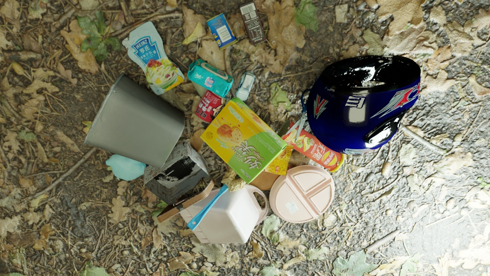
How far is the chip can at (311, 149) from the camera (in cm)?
110.5
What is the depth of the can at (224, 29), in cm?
95.2
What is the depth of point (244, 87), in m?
1.028
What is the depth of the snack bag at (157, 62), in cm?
100.6
